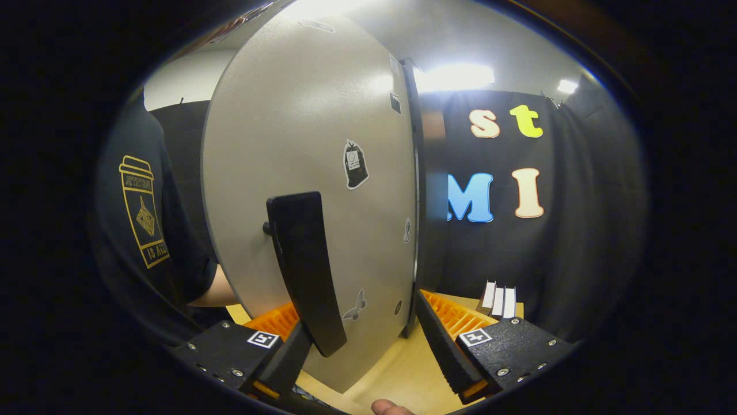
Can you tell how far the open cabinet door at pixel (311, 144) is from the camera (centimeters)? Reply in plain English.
Somewhere near 12.9 cm.
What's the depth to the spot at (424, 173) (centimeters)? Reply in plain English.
It's 34.3 cm away.
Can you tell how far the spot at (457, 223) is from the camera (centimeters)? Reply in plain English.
Estimated at 95.3 cm.
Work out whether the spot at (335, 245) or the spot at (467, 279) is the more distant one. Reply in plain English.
The farther one is the spot at (467, 279).
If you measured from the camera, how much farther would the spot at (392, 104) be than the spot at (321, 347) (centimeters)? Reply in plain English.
That's about 15.9 cm.
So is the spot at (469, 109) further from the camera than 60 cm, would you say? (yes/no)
yes
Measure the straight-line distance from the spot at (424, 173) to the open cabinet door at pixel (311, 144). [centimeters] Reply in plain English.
26.4 cm or so.
